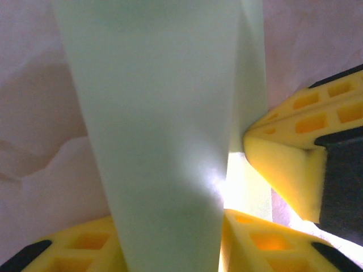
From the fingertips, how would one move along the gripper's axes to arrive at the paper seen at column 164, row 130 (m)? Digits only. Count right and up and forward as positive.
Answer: (-0.004, 0.050, -0.020)
